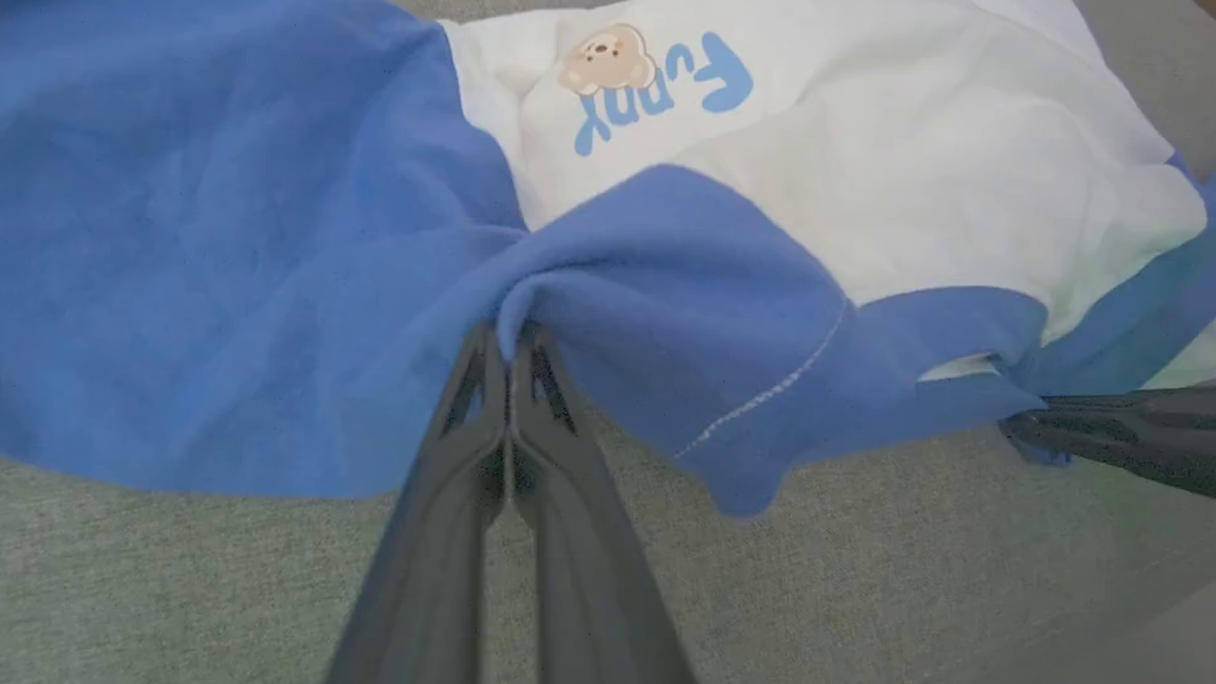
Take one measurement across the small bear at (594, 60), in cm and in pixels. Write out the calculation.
True span ≈ 2.5 cm
Endpoints: (563, 66), (646, 52)
Span in pixels = √((646 − 563)² + (66 − 52)²) = 84 px
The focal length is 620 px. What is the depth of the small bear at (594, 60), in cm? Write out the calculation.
Depth = focal length × true span / span in pixels = 620 × 2.5 / 84 = 18.5 cm
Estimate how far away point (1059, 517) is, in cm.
19.7
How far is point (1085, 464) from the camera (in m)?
0.207
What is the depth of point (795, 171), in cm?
17.6
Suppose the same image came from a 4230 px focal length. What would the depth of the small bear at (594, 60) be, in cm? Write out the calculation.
Depth = focal length × true span / span in pixels = 4230 × 2.5 / 84 = 125.9 cm
